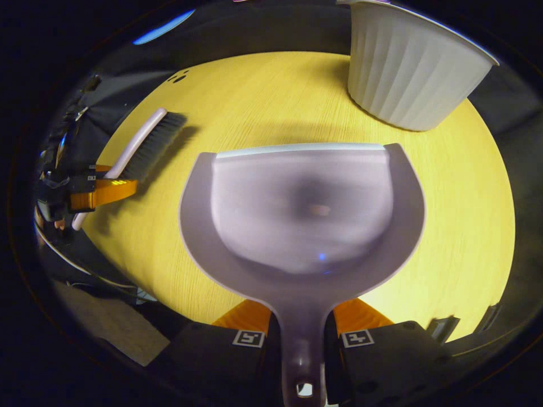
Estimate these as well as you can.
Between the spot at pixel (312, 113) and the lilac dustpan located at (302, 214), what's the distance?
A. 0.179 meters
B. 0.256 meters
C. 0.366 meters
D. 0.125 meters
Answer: A. 0.179 meters
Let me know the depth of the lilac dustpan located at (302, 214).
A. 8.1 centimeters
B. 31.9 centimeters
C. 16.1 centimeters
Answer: C. 16.1 centimeters
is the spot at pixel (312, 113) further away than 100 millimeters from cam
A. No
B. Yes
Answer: B. Yes
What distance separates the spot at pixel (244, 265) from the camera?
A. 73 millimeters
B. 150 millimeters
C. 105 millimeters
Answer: B. 150 millimeters
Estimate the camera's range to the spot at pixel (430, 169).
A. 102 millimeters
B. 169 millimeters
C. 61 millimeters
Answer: B. 169 millimeters
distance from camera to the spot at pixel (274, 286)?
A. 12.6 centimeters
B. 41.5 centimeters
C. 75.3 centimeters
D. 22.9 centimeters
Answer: A. 12.6 centimeters
